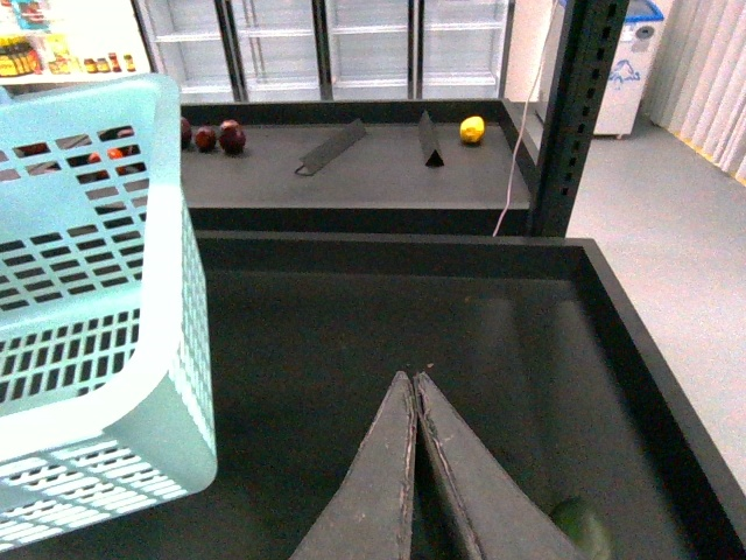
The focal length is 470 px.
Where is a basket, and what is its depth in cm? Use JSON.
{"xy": [105, 293], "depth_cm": 43.6}
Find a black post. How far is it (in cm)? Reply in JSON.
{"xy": [578, 117], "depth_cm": 65.8}
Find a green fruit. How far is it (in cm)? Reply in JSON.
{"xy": [583, 525], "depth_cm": 41.4}
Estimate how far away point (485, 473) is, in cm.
7.0
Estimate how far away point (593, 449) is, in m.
0.528
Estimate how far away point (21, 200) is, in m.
0.363
